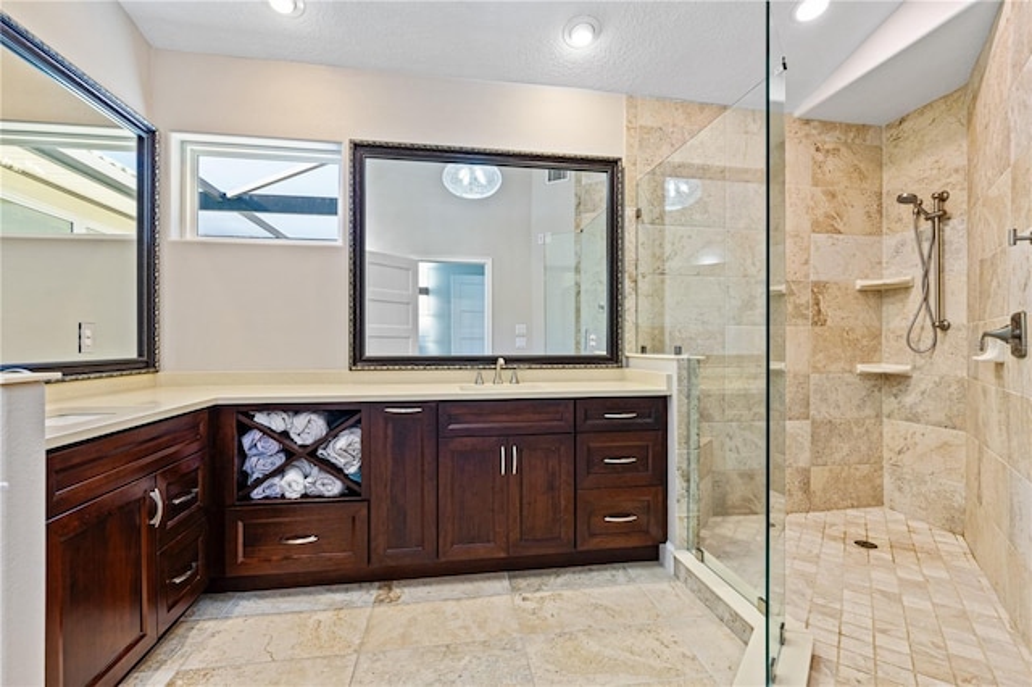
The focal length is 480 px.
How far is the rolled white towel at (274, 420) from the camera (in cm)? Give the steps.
Edges: (252, 420), (291, 420)
Real size ≈ 17.3 cm
Size in the image = 291 − 252 = 39 px
Depth = focal length × real size ÷ size in the image = 480 × 17.3 ÷ 39 = 212.9 cm
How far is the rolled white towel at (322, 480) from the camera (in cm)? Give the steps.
Edges: (303, 484), (344, 484)
Real size ≈ 18.7 cm
Size in the image = 344 − 303 = 41 px
Depth = focal length × real size ÷ size in the image = 480 × 18.7 ÷ 41 = 218.9 cm
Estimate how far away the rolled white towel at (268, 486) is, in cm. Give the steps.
Edges: (251, 492), (282, 492)
Real size ≈ 13.9 cm
Size in the image = 282 − 251 = 31 px
Depth = focal length × real size ÷ size in the image = 480 × 13.9 ÷ 31 = 215.2 cm
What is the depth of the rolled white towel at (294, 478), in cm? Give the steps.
Edges: (294, 462), (294, 499)
Real size ≈ 16.8 cm
Size in the image = 499 − 462 = 37 px
Depth = focal length × real size ÷ size in the image = 480 × 16.8 ÷ 37 = 217.9 cm
